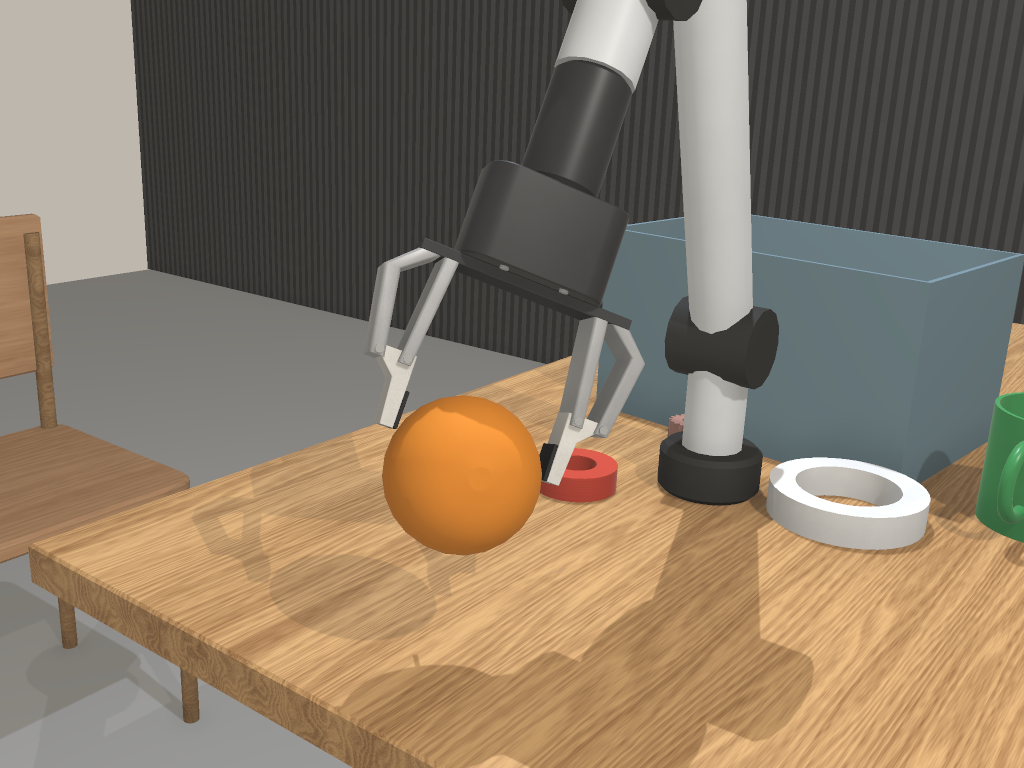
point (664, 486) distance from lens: 813 mm
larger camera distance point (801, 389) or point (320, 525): point (801, 389)
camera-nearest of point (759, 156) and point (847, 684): point (847, 684)
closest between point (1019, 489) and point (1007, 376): point (1019, 489)
